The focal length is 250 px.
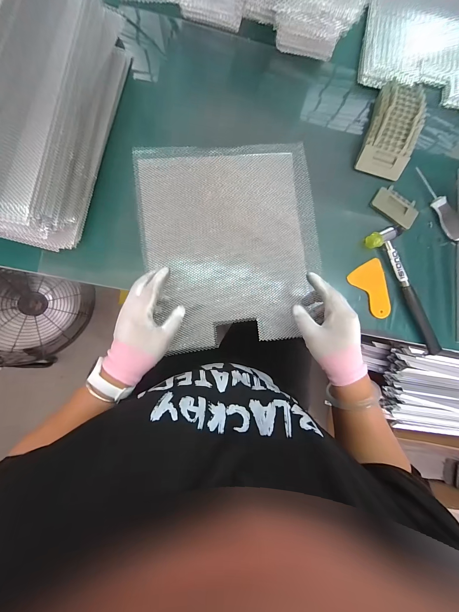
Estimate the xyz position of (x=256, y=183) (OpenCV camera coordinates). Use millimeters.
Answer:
(44, -206, 424)

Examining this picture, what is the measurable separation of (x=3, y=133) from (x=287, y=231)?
386mm

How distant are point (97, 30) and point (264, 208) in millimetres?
339

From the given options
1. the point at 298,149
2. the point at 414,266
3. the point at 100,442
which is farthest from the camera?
the point at 414,266

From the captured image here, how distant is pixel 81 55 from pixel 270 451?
55.3cm

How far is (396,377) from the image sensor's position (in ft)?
1.949

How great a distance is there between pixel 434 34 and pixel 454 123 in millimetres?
815

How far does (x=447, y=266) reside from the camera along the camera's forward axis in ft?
1.653

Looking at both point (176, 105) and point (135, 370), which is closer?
point (135, 370)

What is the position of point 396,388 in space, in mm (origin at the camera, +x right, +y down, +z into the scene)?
(388, 191, 591)

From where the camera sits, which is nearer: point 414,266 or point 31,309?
point 414,266

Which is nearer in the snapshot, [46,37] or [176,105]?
[46,37]

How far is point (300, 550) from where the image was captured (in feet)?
0.682

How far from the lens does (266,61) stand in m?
0.501

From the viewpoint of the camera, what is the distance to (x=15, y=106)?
0.293 metres

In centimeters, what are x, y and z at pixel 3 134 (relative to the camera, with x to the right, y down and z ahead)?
(-25.6, -19.5, 28.8)

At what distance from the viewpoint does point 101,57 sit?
37.5cm

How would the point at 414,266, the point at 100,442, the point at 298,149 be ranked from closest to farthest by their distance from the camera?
the point at 100,442 → the point at 298,149 → the point at 414,266

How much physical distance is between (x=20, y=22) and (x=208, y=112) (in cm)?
44.3

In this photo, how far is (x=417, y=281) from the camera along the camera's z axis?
58.5 cm

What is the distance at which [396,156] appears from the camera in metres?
0.457

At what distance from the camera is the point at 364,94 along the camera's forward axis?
50.1 centimetres

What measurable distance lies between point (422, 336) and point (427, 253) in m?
0.203
